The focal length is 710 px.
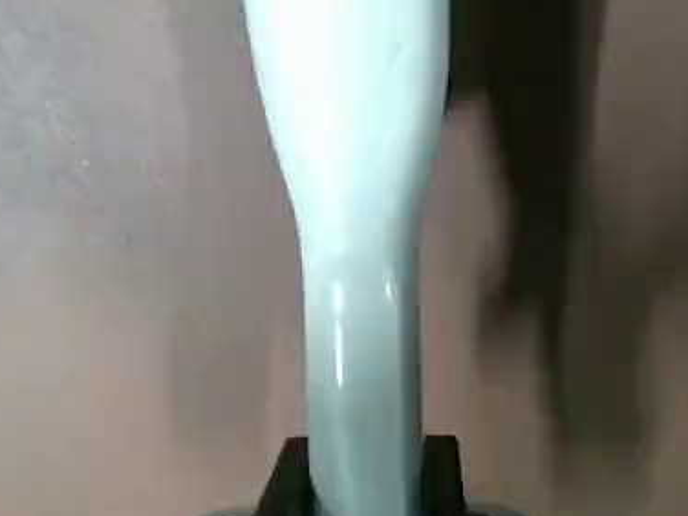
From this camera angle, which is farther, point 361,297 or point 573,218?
point 573,218

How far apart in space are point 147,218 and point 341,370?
10.5 centimetres

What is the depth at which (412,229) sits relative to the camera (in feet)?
0.409

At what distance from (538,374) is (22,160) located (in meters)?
0.162

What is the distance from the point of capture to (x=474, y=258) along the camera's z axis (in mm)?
200

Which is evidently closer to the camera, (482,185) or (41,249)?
(482,185)

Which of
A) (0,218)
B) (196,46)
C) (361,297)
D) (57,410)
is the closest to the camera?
(361,297)

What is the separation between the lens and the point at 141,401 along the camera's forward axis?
23.3 centimetres

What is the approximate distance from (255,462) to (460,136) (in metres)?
0.125

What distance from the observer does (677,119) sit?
17.8cm

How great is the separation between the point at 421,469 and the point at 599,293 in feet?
0.305

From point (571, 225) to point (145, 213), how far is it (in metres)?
0.121

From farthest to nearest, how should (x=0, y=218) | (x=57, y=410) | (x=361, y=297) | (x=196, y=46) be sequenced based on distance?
(x=57, y=410), (x=0, y=218), (x=196, y=46), (x=361, y=297)

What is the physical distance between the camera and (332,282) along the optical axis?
0.123 m

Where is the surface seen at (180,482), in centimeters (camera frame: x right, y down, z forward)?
(-5.3, 7.4, 24.4)

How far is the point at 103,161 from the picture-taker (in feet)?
0.672

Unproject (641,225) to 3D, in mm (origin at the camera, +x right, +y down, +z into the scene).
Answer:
(83, -9, 190)

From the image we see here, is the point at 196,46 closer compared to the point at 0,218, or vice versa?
the point at 196,46

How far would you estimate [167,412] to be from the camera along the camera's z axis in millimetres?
234

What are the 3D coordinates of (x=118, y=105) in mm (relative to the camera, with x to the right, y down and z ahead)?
(-61, -42, 198)

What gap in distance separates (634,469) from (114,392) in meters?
0.166

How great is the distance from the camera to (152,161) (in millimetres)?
203

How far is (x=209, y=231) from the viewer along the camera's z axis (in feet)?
0.684
